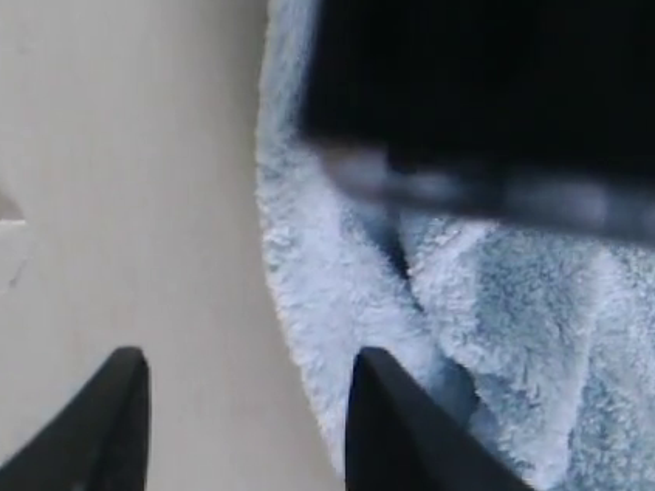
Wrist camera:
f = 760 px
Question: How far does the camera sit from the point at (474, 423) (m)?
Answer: 0.239 metres

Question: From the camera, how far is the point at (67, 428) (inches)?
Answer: 3.5 inches

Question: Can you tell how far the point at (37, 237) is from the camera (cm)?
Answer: 19.9 centimetres

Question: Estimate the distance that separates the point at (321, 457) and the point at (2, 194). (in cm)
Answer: 11.6 centimetres

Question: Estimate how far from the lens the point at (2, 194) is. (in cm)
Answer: 19.7 centimetres

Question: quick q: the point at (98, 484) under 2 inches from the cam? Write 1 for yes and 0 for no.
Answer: 0

